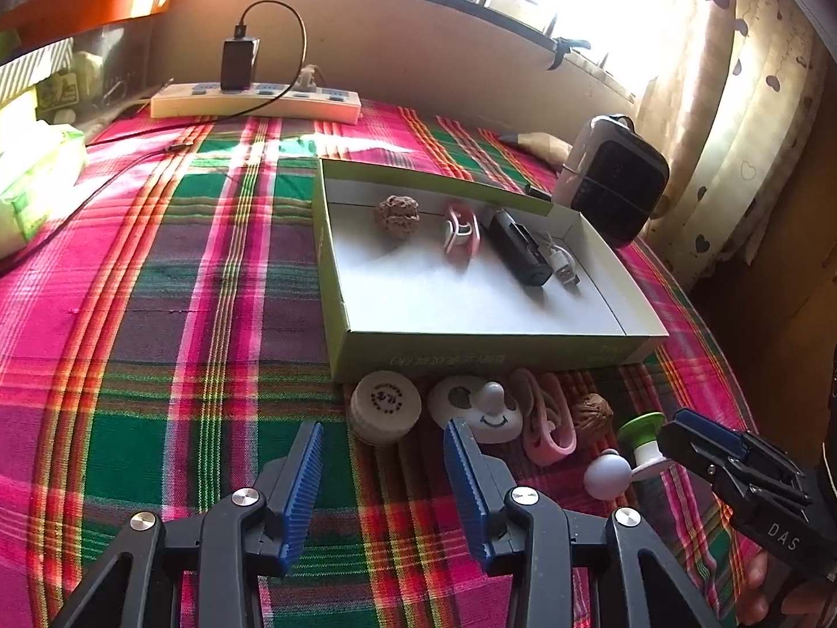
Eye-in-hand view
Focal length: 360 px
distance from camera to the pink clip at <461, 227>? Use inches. 9.3 in
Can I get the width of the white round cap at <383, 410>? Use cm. 2.6 cm
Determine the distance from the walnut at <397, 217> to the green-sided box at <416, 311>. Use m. 0.062 m
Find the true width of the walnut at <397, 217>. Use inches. 1.1 in
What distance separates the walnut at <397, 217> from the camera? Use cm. 21.0 cm
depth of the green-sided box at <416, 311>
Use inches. 7.6 in
